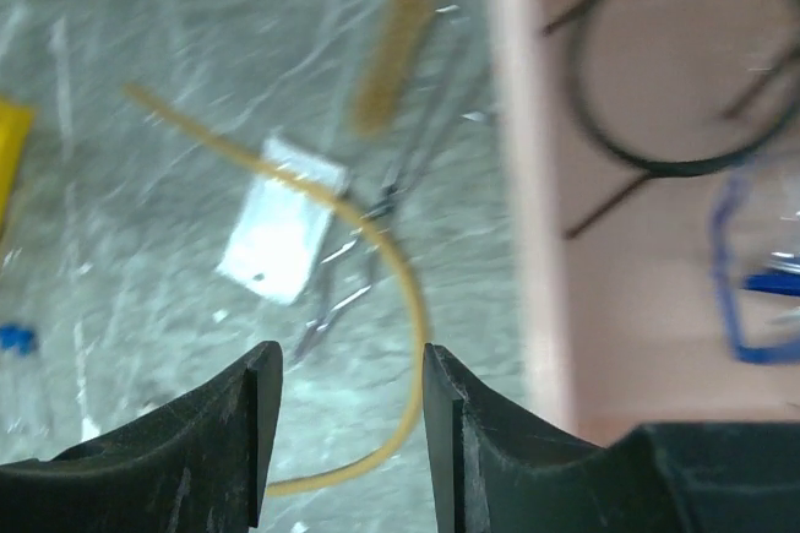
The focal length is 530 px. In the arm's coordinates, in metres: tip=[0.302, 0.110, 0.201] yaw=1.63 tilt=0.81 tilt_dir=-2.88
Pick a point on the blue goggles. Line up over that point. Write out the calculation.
Blue goggles: at (799, 268)
Going straight down, the gripper lands at: (428, 293)
Gap right in the image ~ 0.203 m
Gap up in the image ~ 0.017 m
Image right, in the arm's axes = (cos(yaw), sin(yaw)) = (cos(1.63), sin(1.63)) = (-0.059, 0.998)
Image up, in the arm's axes = (-sin(yaw), cos(yaw)) = (-0.998, -0.059)
Move = gap right * image right + gap up * image up = 0.203 * (-0.059, 0.998) + 0.017 * (-0.998, -0.059) = (-0.029, 0.202) m
Goal = tip + move = (0.302, 0.110) + (-0.029, 0.202) = (0.273, 0.312) m
Length of the move = sqrt((-0.029)**2 + 0.202**2) = 0.204 m
Lined up already (within 0.02 m)? 0.204 >= 0.02, so no
